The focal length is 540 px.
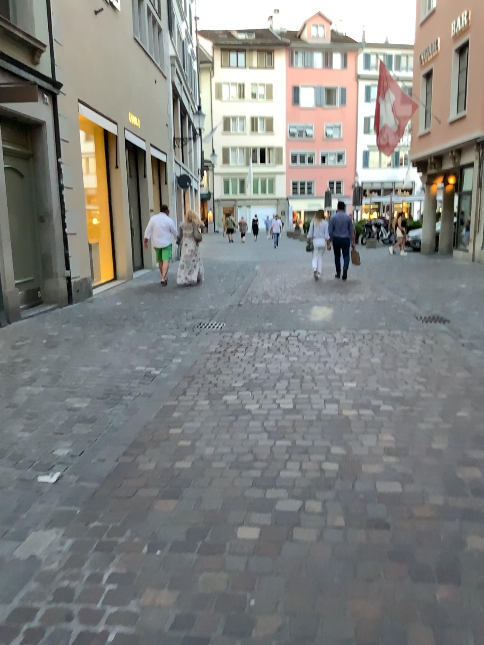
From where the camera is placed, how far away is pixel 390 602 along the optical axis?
1821 millimetres

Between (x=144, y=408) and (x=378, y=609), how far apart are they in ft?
8.02

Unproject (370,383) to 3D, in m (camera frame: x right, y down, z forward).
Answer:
(1.01, 0.53, 4.19)

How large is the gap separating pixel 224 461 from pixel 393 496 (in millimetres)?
929

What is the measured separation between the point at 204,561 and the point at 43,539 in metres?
0.73

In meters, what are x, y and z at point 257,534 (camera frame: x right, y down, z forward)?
(0.07, 0.91, 2.24)

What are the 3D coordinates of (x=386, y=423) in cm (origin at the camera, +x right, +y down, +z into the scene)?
(92, 69, 343)

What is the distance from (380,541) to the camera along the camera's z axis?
2.17 metres

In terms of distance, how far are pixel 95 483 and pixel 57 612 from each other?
38.4 inches

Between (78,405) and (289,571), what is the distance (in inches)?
94.6

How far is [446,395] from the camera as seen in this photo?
153 inches

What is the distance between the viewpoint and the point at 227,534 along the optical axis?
7.40ft

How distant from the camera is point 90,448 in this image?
10.6 ft

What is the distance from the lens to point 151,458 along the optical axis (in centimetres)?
307

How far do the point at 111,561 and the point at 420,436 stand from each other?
1953mm

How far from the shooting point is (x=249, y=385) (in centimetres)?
427

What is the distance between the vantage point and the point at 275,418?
3586mm

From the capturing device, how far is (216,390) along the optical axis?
13.8 feet
